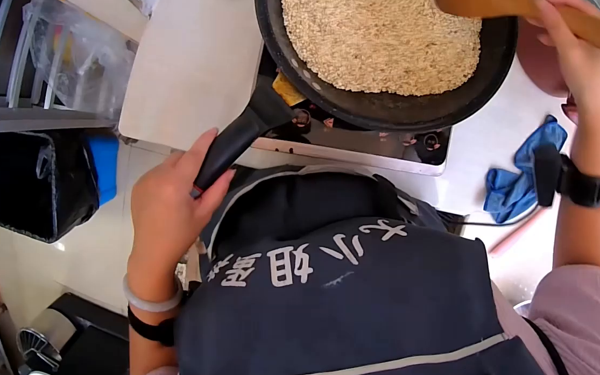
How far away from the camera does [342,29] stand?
384 millimetres

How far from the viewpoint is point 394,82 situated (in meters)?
0.404

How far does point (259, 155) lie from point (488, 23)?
1.253 feet

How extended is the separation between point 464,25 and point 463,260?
0.334 m

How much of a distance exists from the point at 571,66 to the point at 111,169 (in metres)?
1.478

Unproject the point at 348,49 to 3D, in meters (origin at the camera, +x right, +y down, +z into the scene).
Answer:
(0.058, -0.174, 0.387)

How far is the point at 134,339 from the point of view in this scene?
318 mm

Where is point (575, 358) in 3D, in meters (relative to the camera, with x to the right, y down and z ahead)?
(0.172, 0.118, 0.138)

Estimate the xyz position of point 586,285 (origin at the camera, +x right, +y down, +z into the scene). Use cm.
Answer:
(25.7, 9.7, 20.9)

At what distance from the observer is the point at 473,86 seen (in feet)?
1.193

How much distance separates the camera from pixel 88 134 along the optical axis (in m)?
0.992

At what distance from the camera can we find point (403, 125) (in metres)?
0.353

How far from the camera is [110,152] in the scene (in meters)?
1.211

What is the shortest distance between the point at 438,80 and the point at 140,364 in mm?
513

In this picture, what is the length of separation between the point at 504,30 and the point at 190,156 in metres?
0.407

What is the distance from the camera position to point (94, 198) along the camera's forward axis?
1.086m

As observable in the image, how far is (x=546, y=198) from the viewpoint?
29.0cm

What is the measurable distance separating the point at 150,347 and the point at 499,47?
55.6cm
